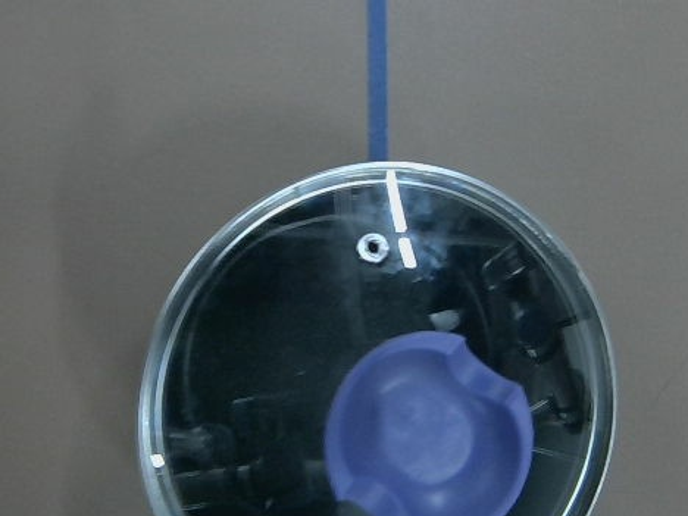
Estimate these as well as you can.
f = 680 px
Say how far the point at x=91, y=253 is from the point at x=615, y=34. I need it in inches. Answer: Around 11.3 inches
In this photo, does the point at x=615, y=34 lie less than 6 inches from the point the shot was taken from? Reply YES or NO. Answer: NO
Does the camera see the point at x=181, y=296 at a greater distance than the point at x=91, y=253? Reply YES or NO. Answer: NO
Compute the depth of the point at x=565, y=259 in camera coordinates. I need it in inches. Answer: Around 10.6 inches
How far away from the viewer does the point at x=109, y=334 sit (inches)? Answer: Around 12.2 inches
